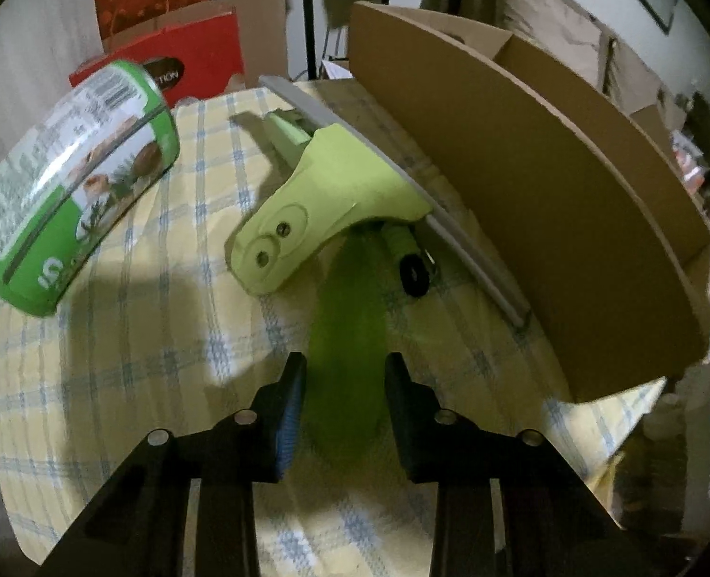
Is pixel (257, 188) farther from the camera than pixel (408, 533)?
yes
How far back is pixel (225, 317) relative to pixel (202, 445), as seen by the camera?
Pixel (225, 317) sits 0.068 metres further back.
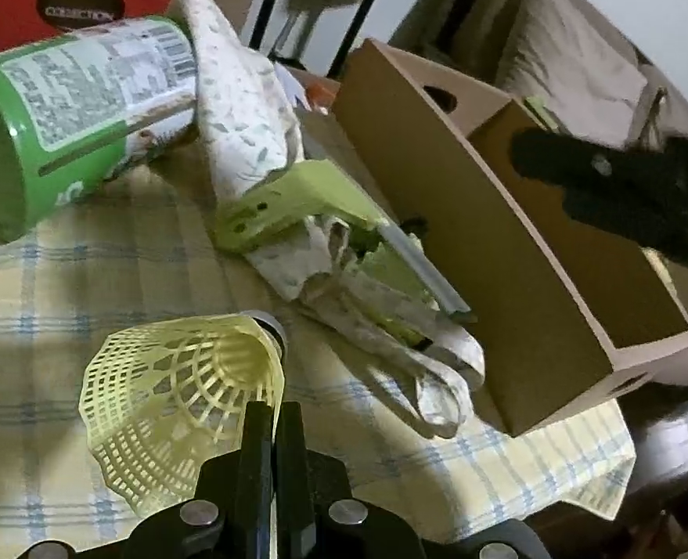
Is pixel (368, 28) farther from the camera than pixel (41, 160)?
yes
